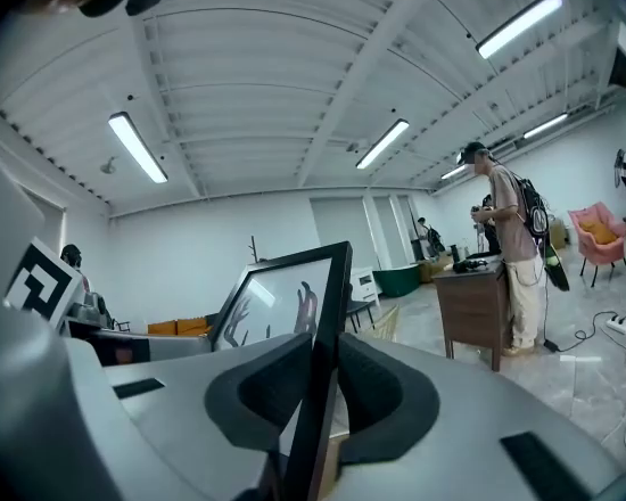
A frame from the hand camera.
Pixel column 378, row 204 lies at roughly 423.5 cm from the camera.
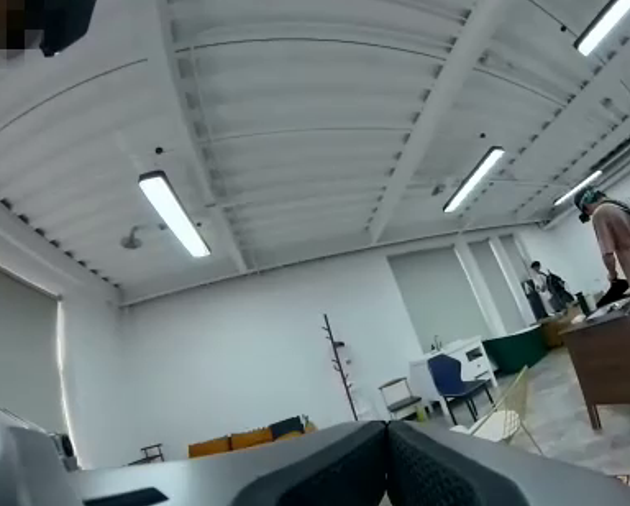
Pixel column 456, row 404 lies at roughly 249.1 cm from the camera.
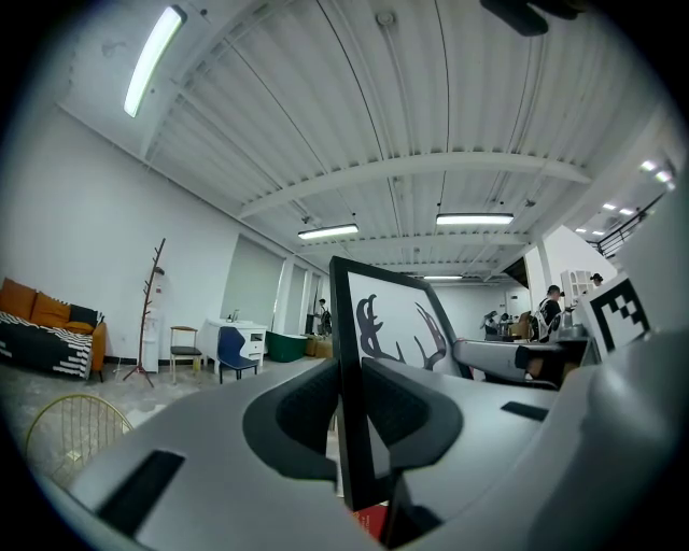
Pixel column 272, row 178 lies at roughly 193.9 cm from the camera.
